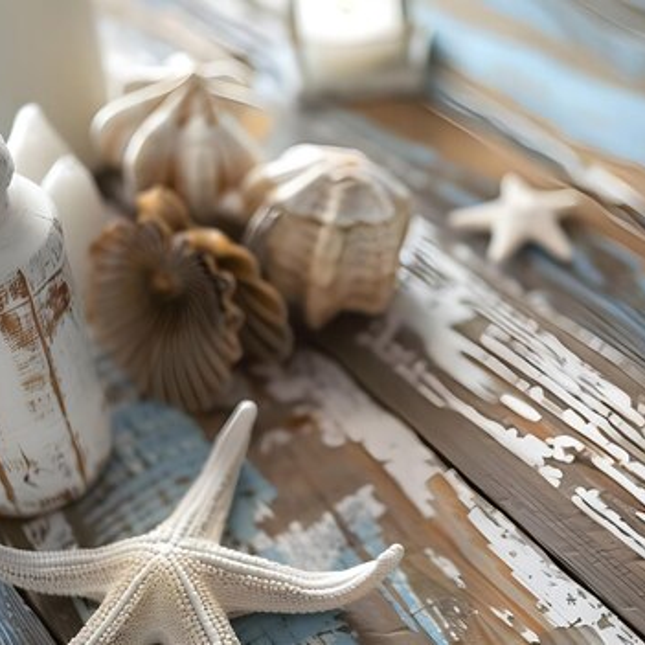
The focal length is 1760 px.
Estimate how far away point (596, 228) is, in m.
0.629
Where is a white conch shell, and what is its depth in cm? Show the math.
Pixel: (328, 230)
Endpoints: (294, 147), (366, 313)
Span in the image = √((366 − 294)² + (313 − 147)²) = 181 px
Actual span ≈ 5.9 cm
Depth = focal length × actual span ÷ span in the image = 1760 × 5.9 ÷ 181 = 57.4 cm
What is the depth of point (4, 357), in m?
0.512
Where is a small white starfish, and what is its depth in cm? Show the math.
Pixel: (520, 219)
Endpoints: (451, 221), (579, 201)
Span in the image = √((579 − 451)² + (221 − 201)²) = 130 px
Actual span ≈ 4.6 cm
Depth = focal length × actual span ÷ span in the image = 1760 × 4.6 ÷ 130 = 62.3 cm
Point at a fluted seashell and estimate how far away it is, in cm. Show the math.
Pixel: (166, 313)
Endpoints: (114, 223), (217, 403)
Span in the image = √((217 − 114)² + (403 − 223)²) = 207 px
Actual span ≈ 6.8 cm
Depth = focal length × actual span ÷ span in the image = 1760 × 6.8 ÷ 207 = 57.8 cm
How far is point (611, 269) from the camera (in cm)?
61.5
